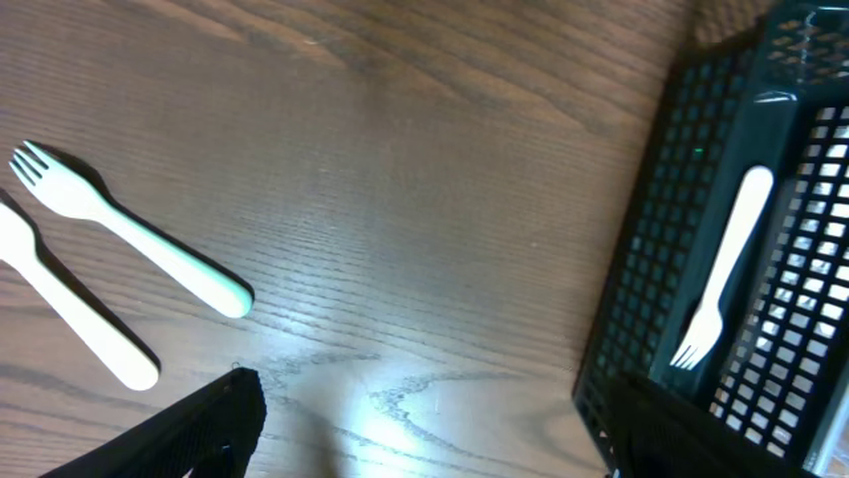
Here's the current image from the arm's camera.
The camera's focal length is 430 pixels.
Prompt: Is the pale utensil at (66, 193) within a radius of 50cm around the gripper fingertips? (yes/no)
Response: Yes.

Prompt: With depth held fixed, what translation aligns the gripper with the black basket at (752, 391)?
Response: Right: 22.0cm; down: 14.6cm.

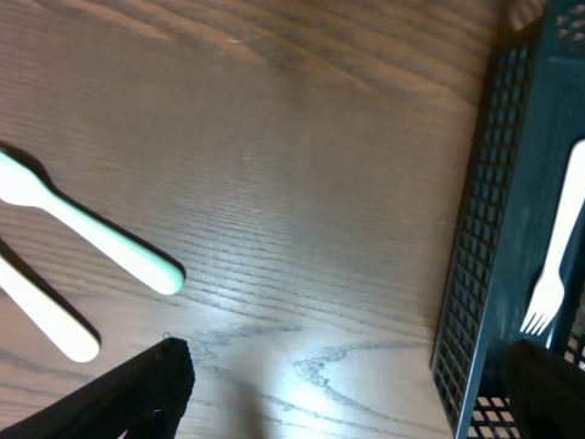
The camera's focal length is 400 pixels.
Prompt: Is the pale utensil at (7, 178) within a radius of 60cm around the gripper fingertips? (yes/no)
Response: Yes.

